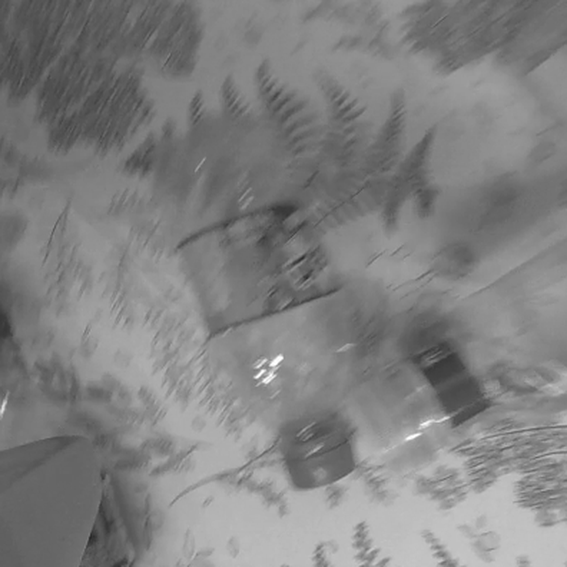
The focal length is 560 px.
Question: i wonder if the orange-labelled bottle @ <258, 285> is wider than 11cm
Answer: no

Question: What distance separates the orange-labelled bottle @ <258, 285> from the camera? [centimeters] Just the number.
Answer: 21.3

